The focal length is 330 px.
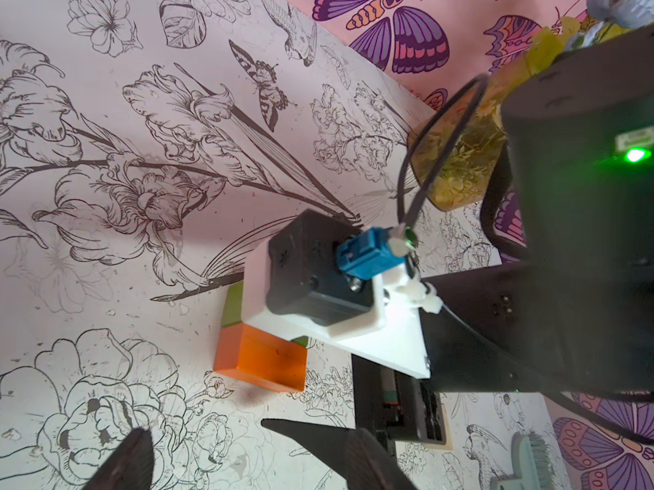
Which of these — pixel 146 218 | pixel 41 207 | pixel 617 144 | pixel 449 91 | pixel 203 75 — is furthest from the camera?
pixel 449 91

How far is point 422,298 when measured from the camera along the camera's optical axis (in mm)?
147

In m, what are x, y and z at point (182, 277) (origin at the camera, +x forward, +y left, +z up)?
(0.219, 0.103, -0.021)

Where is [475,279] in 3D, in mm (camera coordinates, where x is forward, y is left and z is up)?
(180, -68, -16)

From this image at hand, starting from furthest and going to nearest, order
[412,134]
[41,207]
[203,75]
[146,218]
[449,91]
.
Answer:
[449,91] → [412,134] → [203,75] → [146,218] → [41,207]

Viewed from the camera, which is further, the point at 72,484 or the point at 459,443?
the point at 459,443

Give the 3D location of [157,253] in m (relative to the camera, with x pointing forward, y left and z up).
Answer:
(0.209, 0.117, -0.005)

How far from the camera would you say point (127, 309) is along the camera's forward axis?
0.184m

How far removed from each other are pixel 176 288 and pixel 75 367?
7.6cm

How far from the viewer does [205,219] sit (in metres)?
0.249

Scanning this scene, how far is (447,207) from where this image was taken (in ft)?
2.006

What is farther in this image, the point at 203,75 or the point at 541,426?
the point at 541,426

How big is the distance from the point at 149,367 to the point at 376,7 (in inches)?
22.28

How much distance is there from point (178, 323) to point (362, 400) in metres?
0.124

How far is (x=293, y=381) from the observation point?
0.751 feet

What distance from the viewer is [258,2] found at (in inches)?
15.67

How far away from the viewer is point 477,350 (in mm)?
169

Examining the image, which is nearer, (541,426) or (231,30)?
(231,30)

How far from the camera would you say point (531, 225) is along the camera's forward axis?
14.9 centimetres

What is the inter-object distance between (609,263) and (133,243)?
0.229 meters

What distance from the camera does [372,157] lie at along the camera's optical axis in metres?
0.492

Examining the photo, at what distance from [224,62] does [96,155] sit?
0.571ft

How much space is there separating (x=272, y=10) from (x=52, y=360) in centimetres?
43.1
